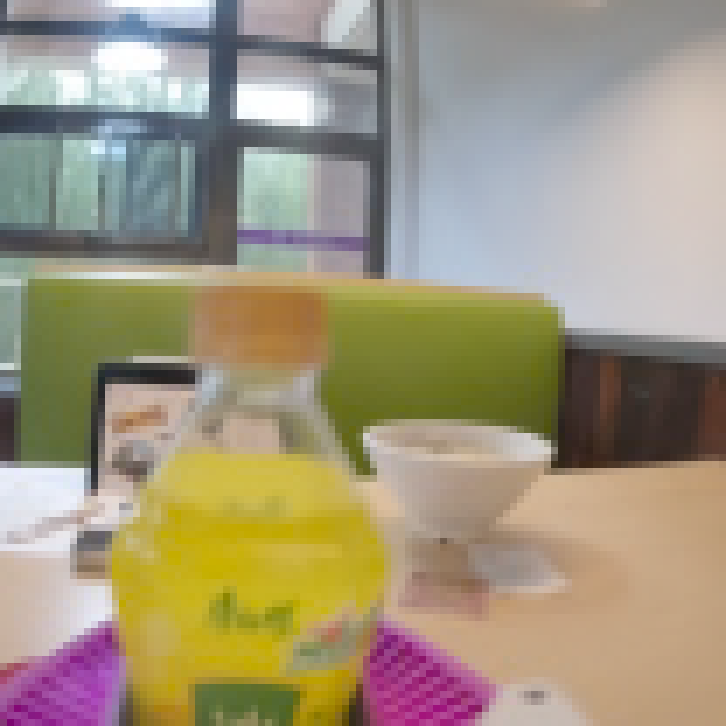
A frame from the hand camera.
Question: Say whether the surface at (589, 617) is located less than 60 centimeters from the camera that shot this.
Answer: yes

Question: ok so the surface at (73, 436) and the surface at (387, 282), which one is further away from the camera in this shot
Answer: the surface at (387, 282)

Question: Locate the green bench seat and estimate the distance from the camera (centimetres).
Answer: (471, 345), 152 centimeters

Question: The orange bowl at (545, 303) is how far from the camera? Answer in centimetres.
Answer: I can't see the orange bowl here.

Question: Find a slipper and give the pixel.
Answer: The camera can't see the slipper from here.

